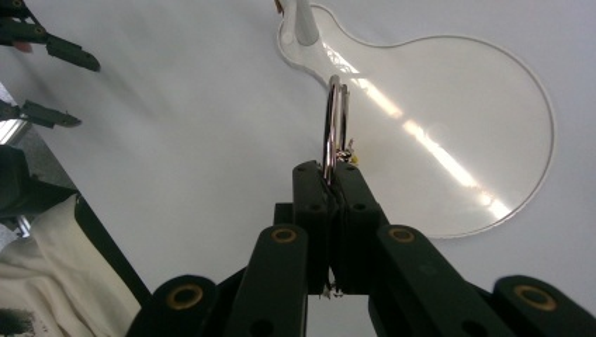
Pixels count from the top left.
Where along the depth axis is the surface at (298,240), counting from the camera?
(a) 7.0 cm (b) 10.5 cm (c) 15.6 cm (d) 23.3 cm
(a)
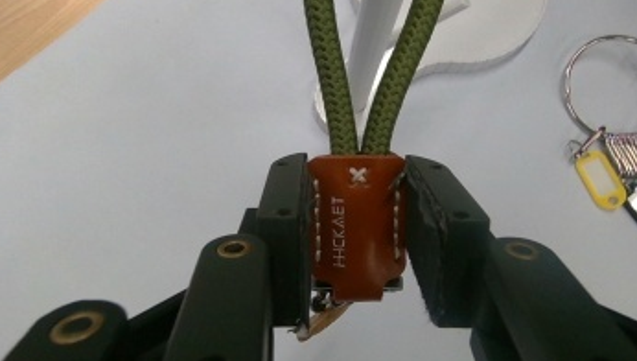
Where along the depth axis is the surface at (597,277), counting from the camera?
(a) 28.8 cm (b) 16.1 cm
(a)
